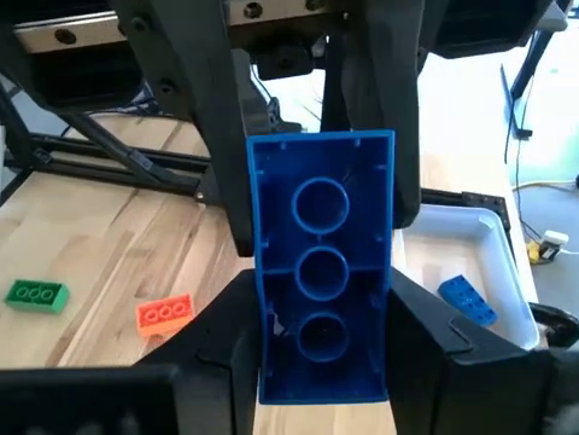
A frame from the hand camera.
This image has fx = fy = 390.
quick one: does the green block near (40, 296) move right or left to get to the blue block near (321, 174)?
right

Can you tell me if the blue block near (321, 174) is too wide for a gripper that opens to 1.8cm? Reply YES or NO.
YES

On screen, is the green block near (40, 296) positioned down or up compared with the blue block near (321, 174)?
down

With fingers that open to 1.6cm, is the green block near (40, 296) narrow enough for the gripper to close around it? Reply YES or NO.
NO

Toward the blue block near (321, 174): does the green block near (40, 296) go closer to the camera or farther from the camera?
closer

